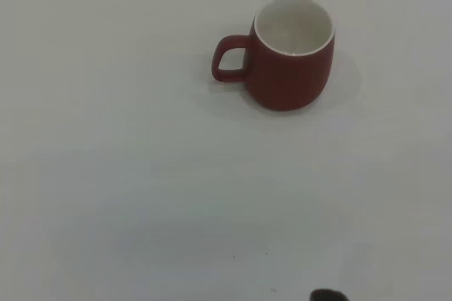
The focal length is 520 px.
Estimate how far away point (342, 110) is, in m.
0.560
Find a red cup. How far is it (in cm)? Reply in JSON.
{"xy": [293, 58], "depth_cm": 48.6}
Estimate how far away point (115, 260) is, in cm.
48.2
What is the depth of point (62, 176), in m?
0.519
